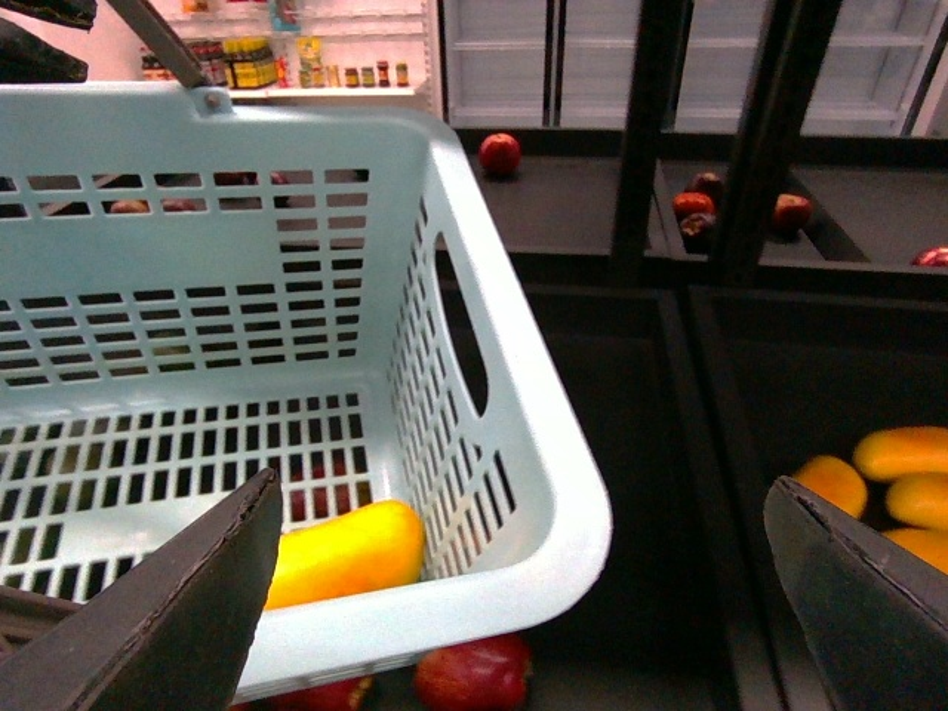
jaw tips to the basket seen at x=148, y=119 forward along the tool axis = 23.9 centimeters.
forward reach from the fingertips to the mango seen at x=341, y=551 = 13.8 centimeters.
wrist image vertical delta from the gripper axis to the mango seen at x=341, y=551 = Down 16.7 centimeters.
shift to point the gripper at the basket seen at x=148, y=119 = Left 17.2 centimeters, then up 2.9 centimeters.
end effector lateral offset to the mango seen at x=341, y=551 = Left 7.7 centimeters.
